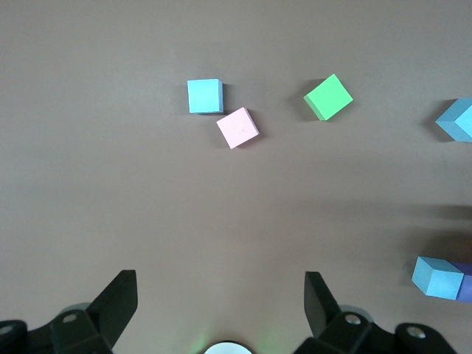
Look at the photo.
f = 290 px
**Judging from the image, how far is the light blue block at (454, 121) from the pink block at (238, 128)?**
15.6 inches

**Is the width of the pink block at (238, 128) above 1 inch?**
Yes

